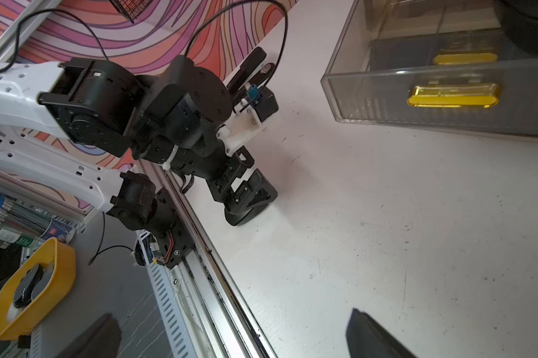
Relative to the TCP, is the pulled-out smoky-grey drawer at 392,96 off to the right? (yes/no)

Yes.

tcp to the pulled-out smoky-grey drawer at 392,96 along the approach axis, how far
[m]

0.157

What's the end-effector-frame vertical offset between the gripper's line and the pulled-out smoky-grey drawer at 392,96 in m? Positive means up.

0.058

